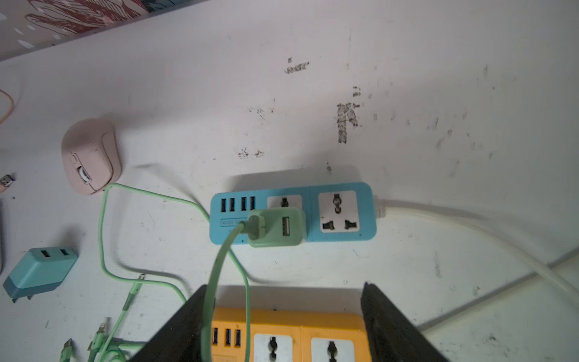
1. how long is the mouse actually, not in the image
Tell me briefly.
around 102 millimetres
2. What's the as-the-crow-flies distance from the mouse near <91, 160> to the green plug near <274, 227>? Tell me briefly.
~269 millimetres
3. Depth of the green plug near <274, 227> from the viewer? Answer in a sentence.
It's roughly 144 millimetres from the lens.
